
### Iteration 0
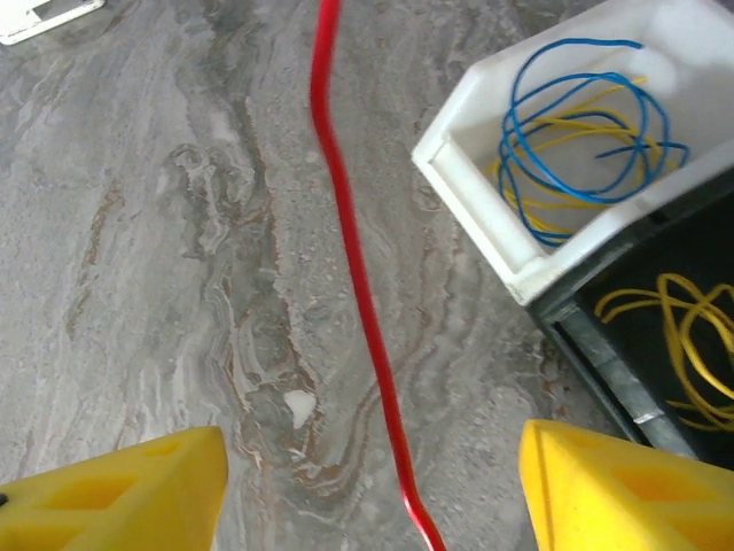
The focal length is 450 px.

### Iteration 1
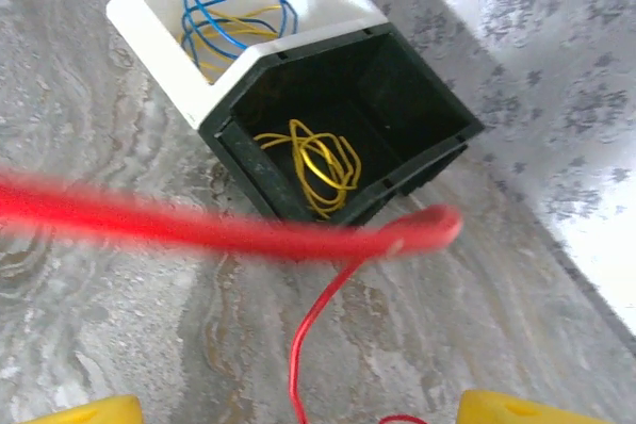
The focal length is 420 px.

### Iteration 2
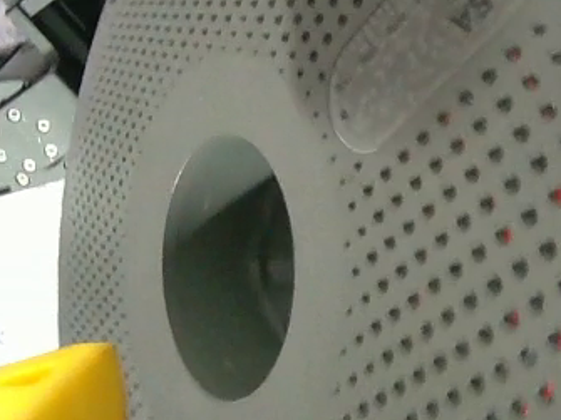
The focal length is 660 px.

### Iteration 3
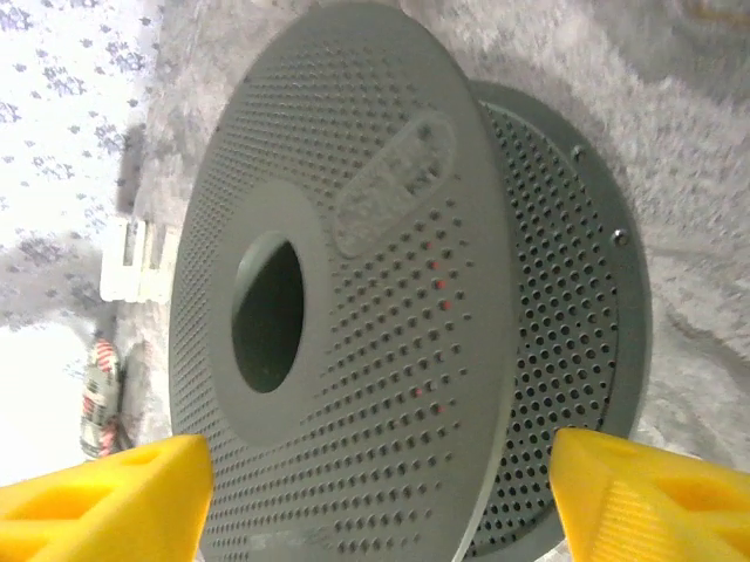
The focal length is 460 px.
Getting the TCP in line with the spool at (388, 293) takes 0.2 centimetres to the right and 2.5 centimetres up.
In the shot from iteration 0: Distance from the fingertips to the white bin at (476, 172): 20.3 centimetres.
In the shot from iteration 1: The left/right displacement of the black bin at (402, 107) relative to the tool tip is 9.2 centimetres to the right.
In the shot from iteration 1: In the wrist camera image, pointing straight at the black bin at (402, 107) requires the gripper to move up.
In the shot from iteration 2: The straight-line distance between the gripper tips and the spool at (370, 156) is 3.1 centimetres.
